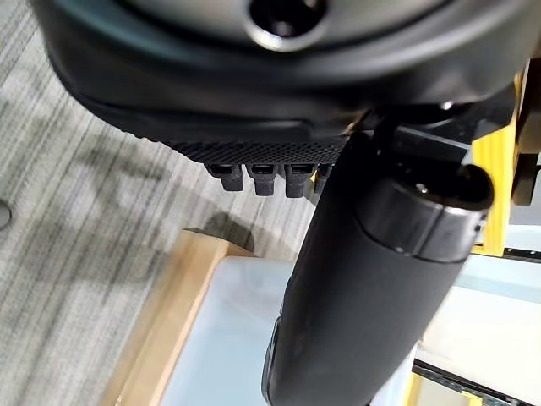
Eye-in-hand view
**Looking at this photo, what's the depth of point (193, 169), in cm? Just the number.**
63.1

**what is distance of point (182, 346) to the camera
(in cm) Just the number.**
51.3

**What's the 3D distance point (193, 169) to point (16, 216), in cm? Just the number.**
32.6

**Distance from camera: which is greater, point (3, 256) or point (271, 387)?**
point (3, 256)

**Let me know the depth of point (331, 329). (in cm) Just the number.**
7.3

